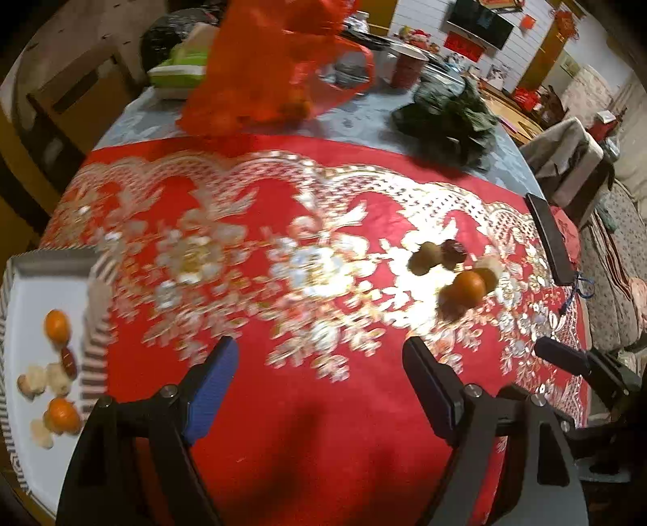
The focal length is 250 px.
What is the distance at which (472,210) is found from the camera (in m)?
0.26

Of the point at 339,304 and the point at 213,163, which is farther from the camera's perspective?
the point at 213,163

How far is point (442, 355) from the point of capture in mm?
187

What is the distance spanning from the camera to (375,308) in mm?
197

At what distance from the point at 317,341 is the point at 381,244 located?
4.08 inches

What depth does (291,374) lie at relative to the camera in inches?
6.66

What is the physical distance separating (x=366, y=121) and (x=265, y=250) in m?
0.26

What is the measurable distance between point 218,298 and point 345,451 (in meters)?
0.15

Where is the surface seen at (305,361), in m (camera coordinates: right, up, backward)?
(-0.012, -0.066, -0.174)

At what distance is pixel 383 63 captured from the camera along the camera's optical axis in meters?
0.32

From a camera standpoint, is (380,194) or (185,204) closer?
(185,204)

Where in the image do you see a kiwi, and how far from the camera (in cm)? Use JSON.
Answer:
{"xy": [423, 259], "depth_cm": 20.7}

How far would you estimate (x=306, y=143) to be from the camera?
0.26 metres

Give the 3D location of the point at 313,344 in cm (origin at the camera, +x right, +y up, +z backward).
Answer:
(-0.6, -5.4, -18.0)

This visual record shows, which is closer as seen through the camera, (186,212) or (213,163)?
(186,212)

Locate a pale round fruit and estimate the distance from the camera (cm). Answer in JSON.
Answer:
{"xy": [490, 270], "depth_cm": 19.3}

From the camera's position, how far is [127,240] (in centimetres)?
19.0

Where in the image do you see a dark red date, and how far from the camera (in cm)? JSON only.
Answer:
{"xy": [453, 253], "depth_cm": 21.4}

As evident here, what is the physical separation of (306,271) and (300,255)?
0.02m

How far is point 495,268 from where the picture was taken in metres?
0.19
